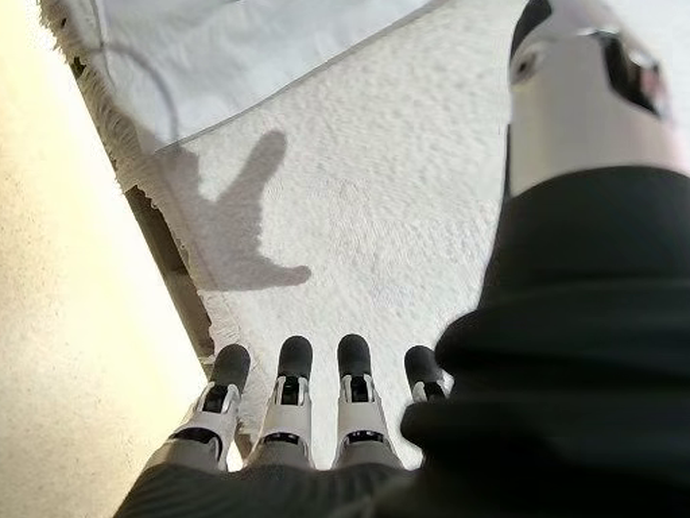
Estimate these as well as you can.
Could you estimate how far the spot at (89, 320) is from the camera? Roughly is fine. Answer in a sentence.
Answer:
In this image, the depth of the spot at (89, 320) is roughly 38 cm.
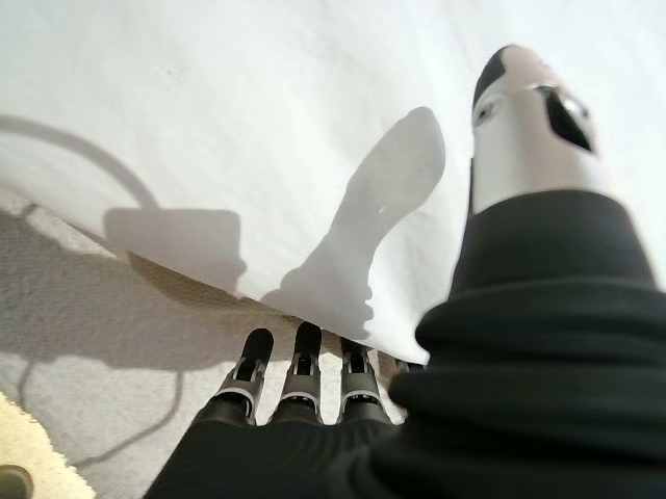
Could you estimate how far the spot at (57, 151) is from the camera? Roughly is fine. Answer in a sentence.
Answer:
In this image, the depth of the spot at (57, 151) is roughly 12 cm.
